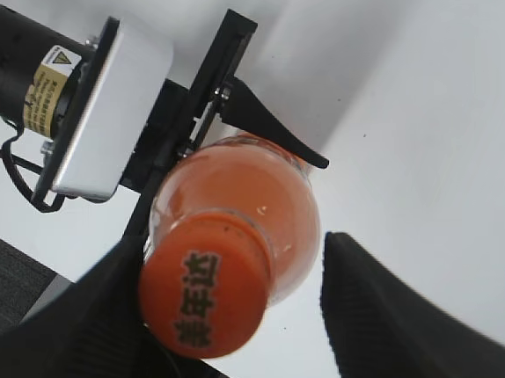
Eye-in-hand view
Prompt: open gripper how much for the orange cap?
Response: Approx. 2.9 cm.

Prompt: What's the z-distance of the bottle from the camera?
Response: Approx. 10.4 cm.

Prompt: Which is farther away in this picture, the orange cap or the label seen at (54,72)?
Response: The label.

